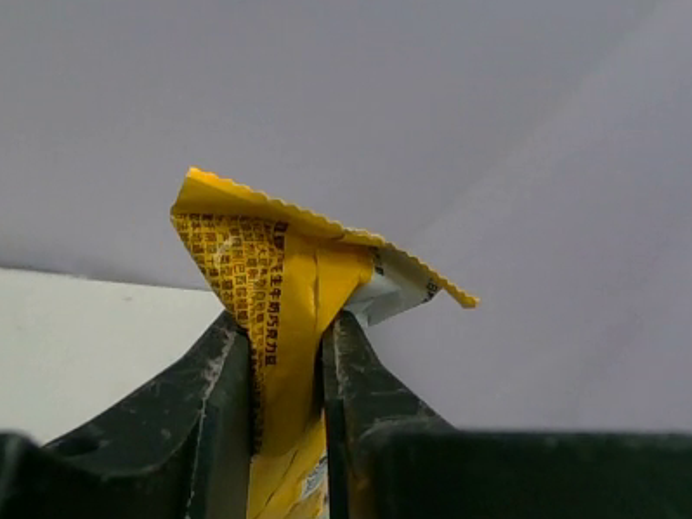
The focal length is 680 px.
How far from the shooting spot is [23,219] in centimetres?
62.6

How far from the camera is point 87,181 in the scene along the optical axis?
0.622 m

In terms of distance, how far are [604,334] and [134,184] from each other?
1.747ft

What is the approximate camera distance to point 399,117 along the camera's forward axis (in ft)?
2.440

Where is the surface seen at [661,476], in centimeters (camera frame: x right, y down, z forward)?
(1.5, 1.1, 3.4)

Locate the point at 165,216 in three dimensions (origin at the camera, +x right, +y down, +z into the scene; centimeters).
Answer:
(-19.0, -4.6, 71.0)

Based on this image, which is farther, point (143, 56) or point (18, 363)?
point (18, 363)

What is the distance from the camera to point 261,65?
23.59 inches

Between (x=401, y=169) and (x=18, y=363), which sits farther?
(x=401, y=169)

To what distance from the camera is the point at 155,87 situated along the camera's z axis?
1.865 ft

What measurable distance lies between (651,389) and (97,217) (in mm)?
603

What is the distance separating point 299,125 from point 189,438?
628mm

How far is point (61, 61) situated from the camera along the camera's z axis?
0.509m

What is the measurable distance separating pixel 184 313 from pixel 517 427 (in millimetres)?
422

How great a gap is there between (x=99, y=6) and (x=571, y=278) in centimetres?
58.5

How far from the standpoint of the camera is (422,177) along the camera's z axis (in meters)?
0.859

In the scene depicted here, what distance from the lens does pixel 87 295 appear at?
0.717 m

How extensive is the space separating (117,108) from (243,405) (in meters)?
0.515

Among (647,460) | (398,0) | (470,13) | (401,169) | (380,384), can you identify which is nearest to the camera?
(647,460)

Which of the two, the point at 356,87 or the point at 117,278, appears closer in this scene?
the point at 356,87

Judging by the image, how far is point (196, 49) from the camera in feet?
1.824

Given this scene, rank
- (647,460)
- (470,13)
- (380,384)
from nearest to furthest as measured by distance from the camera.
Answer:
1. (647,460)
2. (380,384)
3. (470,13)

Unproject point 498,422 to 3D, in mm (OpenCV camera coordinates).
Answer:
(187, 200, 848)
